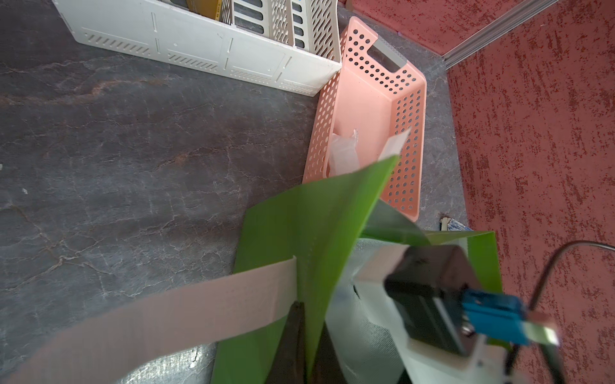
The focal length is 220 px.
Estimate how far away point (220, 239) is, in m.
0.299
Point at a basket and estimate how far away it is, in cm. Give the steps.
Position in the image: (282, 53)
Endpoints: (103, 48), (339, 48)
Apparent span = 339 - 103 = 236 px
Physical span: about 31.4 cm
Depth = focal length * physical span / apparent span = 220 * 31.4 / 236 = 29.3 cm
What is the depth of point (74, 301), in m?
0.224
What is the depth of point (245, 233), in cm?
28.6
